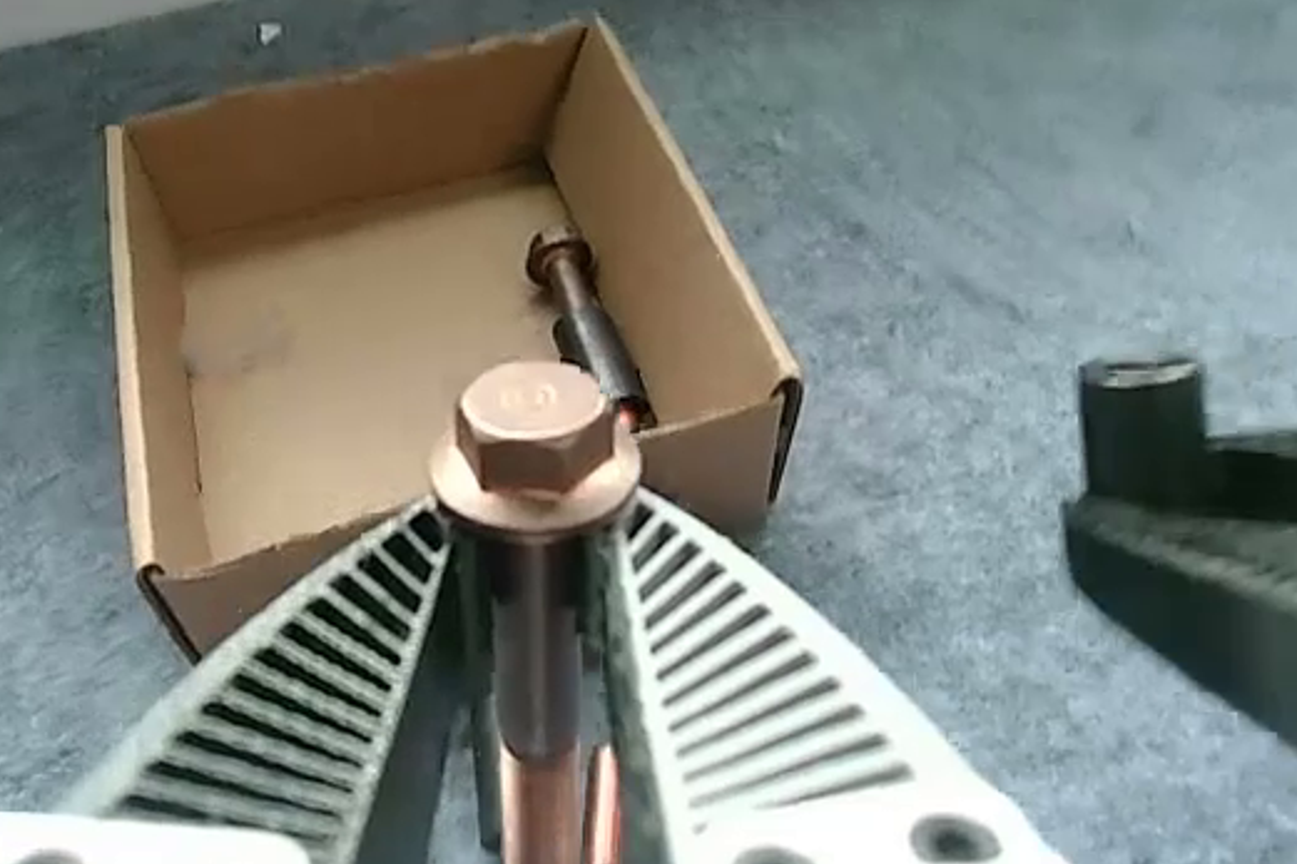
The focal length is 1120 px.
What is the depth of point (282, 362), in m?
0.331
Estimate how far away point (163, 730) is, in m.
0.088
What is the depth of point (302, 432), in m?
0.314
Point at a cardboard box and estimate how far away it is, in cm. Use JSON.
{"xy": [319, 235], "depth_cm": 36.3}
